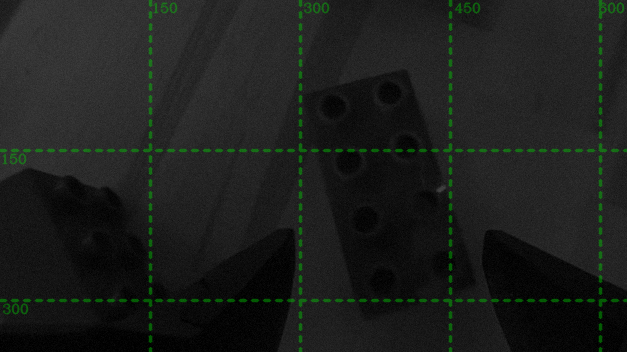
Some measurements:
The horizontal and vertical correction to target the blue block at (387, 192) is 0.003 m to the left and 0.016 m up.
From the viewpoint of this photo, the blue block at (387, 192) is 0.106 m away.
